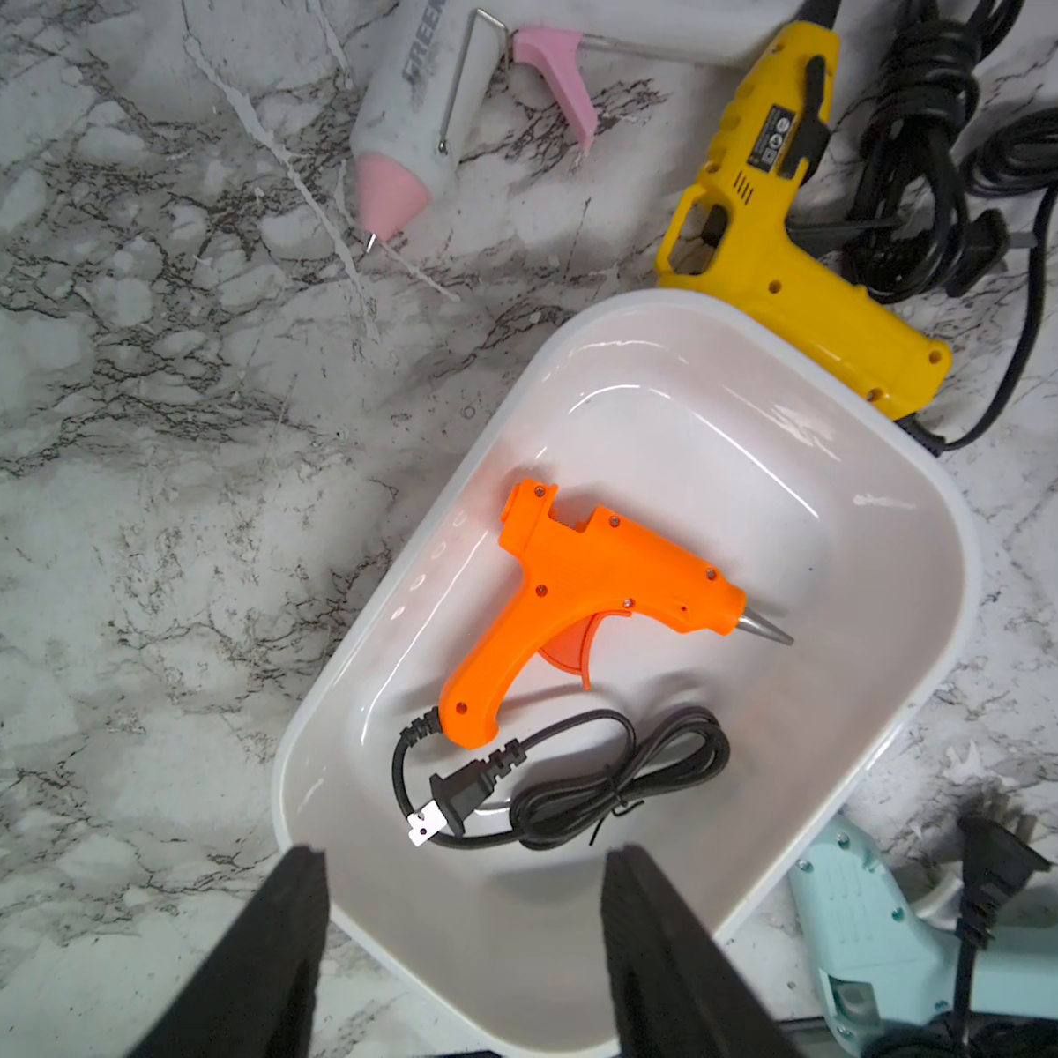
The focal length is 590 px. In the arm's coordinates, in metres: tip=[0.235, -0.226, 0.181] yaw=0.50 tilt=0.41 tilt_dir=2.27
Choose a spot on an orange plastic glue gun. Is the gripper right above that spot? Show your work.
Orange plastic glue gun: pixel (584, 585)
Going straight down, the gripper lands at: (484, 647)
Offset right in the picture ≈ 0.039 m
Offset up in the picture ≈ 0.024 m
Picture right, in the arm's axes = (cos(yaw), sin(yaw)) = (cos(0.50), sin(0.50)) = (0.878, 0.479)
Picture up, in the arm's axes = (-sin(yaw), cos(yaw)) = (-0.479, 0.878)
Move = offset right * picture right + offset up * picture up = 0.039 * (0.878, 0.479) + 0.024 * (-0.479, 0.878) = (0.023, 0.040) m
New position = tip + move = (0.235, -0.226) + (0.023, 0.040) = (0.258, -0.186) m
Distance to move = sqrt(0.023^2 + 0.040^2) = 0.046 m
Lined up (within 0.02 m)? 0.046 >= 0.02, so no
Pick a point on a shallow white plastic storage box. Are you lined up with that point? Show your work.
Shallow white plastic storage box: pixel (735, 440)
Going straight down, the gripper lands at: (484, 647)
Offset right in the picture ≈ 0.101 m
Offset up in the picture ≈ 0.078 m
Picture right, in the arm's axes = (cos(yaw), sin(yaw)) = (cos(0.50), sin(0.50)) = (0.878, 0.479)
Picture up, in the arm's axes = (-sin(yaw), cos(yaw)) = (-0.479, 0.878)
Move = offset right * picture right + offset up * picture up = 0.101 * (0.878, 0.479) + 0.078 * (-0.479, 0.878) = (0.051, 0.117) m
New position = tip + move = (0.235, -0.226) + (0.051, 0.117) = (0.286, -0.109) m
Distance to move = sqrt(0.051^2 + 0.117^2) = 0.128 m
Lined up (within 0.02 m)? 0.128 >= 0.02, so no
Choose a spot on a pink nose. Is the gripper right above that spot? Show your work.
Pink nose: pixel (393, 197)
Going straight down, the gripper lands at: (484, 647)
Offset right in the picture ≈ -0.036 m
Offset up in the picture ≈ 0.166 m
Picture right, in the arm's axes = (cos(yaw), sin(yaw)) = (cos(0.50), sin(0.50)) = (0.878, 0.479)
Picture up, in the arm's axes = (-sin(yaw), cos(yaw)) = (-0.479, 0.878)
Move = offset right * picture right + offset up * picture up = -0.036 * (0.878, 0.479) + 0.166 * (-0.479, 0.878) = (-0.111, 0.129) m
New position = tip + move = (0.235, -0.226) + (-0.111, 0.129) = (0.124, -0.097) m
Distance to move = sqrt((-0.111)^2 + 0.129^2) = 0.170 m
Lined up (within 0.02 m)? 0.170 >= 0.02, so no
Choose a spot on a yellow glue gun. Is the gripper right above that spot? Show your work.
Yellow glue gun: pixel (800, 275)
Going straight down, the gripper lands at: (484, 647)
Offset right in the picture ≈ 0.114 m
Offset up in the picture ≈ 0.131 m
Picture right, in the arm's axes = (cos(yaw), sin(yaw)) = (cos(0.50), sin(0.50)) = (0.878, 0.479)
Picture up, in the arm's axes = (-sin(yaw), cos(yaw)) = (-0.479, 0.878)
Move = offset right * picture right + offset up * picture up = 0.114 * (0.878, 0.479) + 0.131 * (-0.479, 0.878) = (0.037, 0.170) m
New position = tip + move = (0.235, -0.226) + (0.037, 0.170) = (0.272, -0.056) m
Distance to move = sqrt(0.037^2 + 0.170^2) = 0.174 m
Lined up (within 0.02 m)? 0.174 >= 0.02, so no
